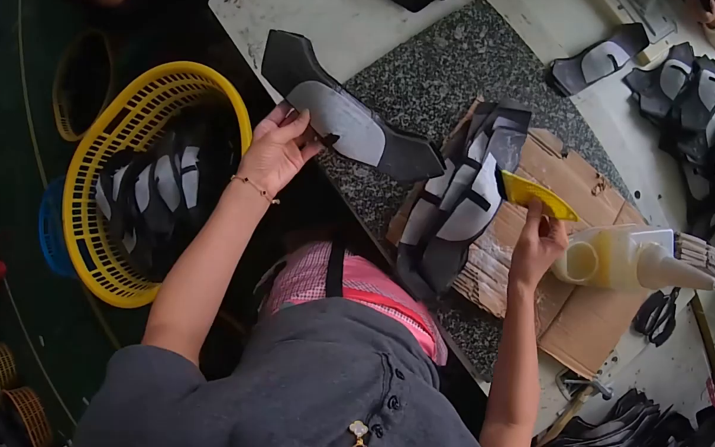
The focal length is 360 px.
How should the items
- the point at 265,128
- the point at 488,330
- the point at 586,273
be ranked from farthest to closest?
the point at 488,330 → the point at 586,273 → the point at 265,128

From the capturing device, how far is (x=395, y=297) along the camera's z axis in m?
0.492

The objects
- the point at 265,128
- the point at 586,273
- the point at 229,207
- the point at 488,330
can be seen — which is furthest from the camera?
the point at 488,330

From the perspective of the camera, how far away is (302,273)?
53.5cm

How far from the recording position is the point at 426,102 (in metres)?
0.565

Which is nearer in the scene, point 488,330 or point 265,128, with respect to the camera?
point 265,128

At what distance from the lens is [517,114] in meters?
0.531

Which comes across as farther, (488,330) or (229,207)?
(488,330)

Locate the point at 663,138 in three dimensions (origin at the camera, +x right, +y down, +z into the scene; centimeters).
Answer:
(58.4, -17.1, 50.1)

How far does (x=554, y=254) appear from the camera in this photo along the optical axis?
1.361 feet

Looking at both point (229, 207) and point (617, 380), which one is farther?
point (617, 380)

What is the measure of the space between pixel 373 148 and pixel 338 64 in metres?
0.224

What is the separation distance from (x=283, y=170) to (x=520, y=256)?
31.2 cm

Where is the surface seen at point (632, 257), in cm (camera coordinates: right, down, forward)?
(40.5, 4.9, 42.3)

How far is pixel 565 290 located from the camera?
21.52 inches

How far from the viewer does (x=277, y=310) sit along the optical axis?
460 millimetres

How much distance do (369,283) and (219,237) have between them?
22.2 cm

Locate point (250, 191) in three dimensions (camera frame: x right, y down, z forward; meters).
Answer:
(-0.119, -0.036, 0.390)

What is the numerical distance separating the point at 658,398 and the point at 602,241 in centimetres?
43.4

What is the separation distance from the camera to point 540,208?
427 millimetres

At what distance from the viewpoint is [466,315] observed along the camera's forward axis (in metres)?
0.575

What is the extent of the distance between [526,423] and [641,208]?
0.460 meters

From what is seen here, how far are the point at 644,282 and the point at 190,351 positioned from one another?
595 mm
